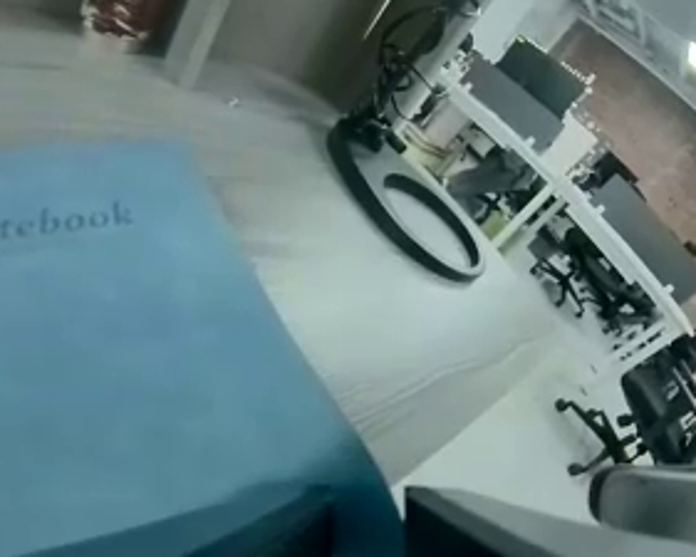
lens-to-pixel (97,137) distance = 19 centimetres.
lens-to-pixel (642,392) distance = 127 centimetres.
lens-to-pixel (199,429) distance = 12 centimetres.
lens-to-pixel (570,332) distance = 263 centimetres.
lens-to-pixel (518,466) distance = 130 centimetres.
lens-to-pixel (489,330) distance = 28 centimetres.
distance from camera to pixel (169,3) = 27 centimetres.
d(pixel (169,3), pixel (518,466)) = 165 centimetres.
